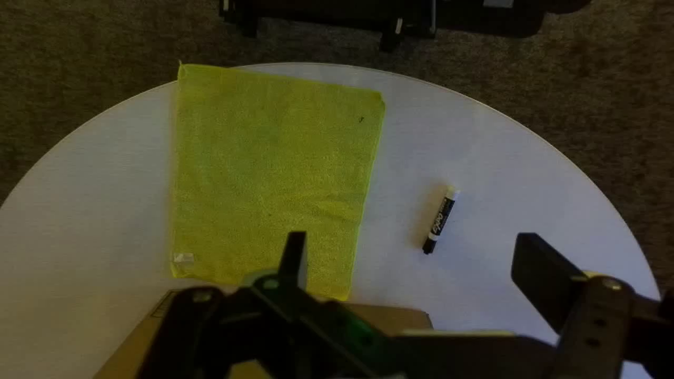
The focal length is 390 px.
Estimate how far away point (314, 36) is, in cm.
122.0
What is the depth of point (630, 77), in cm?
120.4
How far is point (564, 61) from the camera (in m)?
1.203
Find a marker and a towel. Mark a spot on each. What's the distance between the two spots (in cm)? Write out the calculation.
Marker: at (440, 221), depth ~ 64.1 cm
Towel: at (274, 173), depth ~ 63.3 cm
Gap across the image ~ 28.6 cm
Depth gap = 64.1 - 63.3 = 0.8 cm
Straight-line distance = sqrt(gap across the image**2 + depth gap**2) = sqrt(28.6**2 + 0.8**2) = 28.6 cm
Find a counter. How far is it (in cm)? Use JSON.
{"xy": [84, 179], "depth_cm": 64.9}
